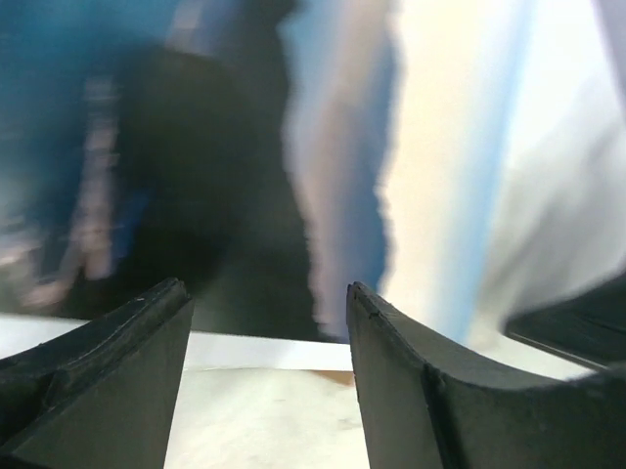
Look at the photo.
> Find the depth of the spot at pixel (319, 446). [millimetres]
253 mm.
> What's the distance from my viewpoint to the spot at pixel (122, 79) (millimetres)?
172 mm.
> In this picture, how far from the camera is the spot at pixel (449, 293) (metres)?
0.300 m.
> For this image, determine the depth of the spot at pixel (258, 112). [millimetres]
207 mm.
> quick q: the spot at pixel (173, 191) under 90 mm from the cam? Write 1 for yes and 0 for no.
0
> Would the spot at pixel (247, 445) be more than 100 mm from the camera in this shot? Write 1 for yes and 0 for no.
1
